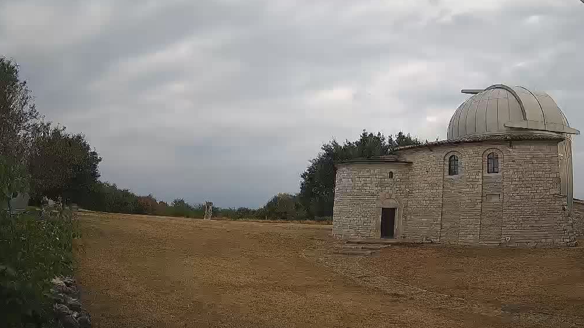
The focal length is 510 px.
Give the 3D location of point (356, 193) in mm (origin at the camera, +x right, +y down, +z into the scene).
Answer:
(3004, 1381, 23440)

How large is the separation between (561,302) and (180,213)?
27.0 m

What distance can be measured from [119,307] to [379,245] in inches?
513

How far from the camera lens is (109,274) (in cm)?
1381

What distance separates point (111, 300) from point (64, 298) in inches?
70.0

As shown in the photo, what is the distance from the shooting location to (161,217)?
27.9m

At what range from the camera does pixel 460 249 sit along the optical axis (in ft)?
65.5

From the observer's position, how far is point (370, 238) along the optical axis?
22895 mm

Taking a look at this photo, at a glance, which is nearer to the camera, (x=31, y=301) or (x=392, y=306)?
(x=31, y=301)

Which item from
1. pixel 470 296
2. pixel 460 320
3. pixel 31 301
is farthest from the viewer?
pixel 470 296

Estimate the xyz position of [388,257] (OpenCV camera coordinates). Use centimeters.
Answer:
(366, 356, 1927)

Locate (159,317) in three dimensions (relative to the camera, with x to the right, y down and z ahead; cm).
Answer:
(-274, 320, 1071)

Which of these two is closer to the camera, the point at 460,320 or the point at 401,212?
the point at 460,320

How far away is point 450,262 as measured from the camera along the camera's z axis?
1810 centimetres

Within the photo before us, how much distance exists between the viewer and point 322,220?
39.3 meters

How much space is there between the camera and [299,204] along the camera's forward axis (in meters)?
44.1

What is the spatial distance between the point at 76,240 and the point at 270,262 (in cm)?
647

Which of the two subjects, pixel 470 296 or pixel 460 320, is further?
pixel 470 296

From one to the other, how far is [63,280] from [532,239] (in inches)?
663

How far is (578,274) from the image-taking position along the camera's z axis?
51.2ft

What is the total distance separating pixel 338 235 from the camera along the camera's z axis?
77.5 feet

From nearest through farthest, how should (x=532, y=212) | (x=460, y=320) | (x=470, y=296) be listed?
(x=460, y=320) → (x=470, y=296) → (x=532, y=212)

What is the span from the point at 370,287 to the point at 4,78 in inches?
589
